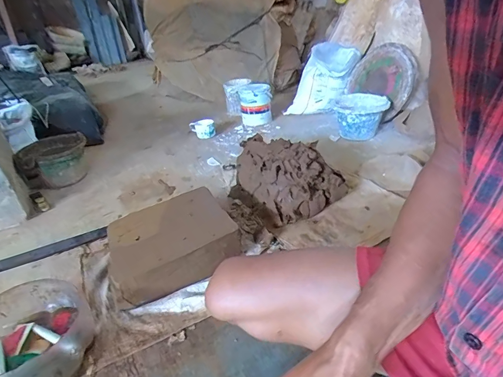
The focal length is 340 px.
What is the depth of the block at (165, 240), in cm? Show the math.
Edges: (108, 273), (237, 224)
True size: about 38.6 cm
Apparent size = sqrt((237 - 108)^2 + (273 - 224)^2) = 138 px
Distance from the camera = focal length * true size / apparent size = 340 * 38.6 / 138 = 95.1 cm
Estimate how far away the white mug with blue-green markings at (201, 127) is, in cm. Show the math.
Edges: (189, 126), (215, 126)
True size: about 13.6 cm
Apparent size = 215 - 189 = 26 px
Distance from the camera = focal length * true size / apparent size = 340 * 13.6 / 26 = 177.8 cm
